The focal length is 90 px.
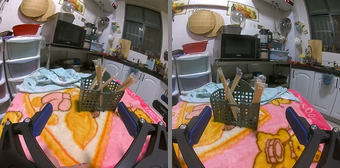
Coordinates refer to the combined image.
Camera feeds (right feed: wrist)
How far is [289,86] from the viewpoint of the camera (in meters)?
1.516

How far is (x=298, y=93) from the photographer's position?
62.7 centimetres

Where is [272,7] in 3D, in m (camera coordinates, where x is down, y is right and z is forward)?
(-1.563, 0.375, 1.367)

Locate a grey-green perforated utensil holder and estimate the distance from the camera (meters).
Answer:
(235,111), 0.295 meters

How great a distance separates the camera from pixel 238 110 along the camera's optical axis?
293mm

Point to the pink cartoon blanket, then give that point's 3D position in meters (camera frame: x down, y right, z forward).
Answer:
[264,141], at (0.178, 0.030, 0.246)

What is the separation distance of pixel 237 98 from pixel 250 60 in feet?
2.320

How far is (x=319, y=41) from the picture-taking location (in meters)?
1.345

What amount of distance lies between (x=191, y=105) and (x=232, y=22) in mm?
1189

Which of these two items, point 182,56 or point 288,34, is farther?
point 288,34

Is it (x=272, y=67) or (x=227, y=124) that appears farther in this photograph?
(x=272, y=67)

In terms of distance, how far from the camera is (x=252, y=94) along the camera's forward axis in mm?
340

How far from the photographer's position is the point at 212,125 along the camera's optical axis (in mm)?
292

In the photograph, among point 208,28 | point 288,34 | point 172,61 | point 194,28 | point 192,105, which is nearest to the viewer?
point 192,105

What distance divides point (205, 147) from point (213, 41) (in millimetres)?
1149

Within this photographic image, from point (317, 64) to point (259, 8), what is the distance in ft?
4.944

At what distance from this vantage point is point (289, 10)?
1.400 meters

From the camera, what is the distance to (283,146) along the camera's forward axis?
221 millimetres

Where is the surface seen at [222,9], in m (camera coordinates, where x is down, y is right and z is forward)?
(-1.064, -0.448, 0.913)

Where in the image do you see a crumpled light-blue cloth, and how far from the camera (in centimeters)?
[273,93], 58.4 centimeters

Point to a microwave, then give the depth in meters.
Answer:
(239, 47), 0.850 meters
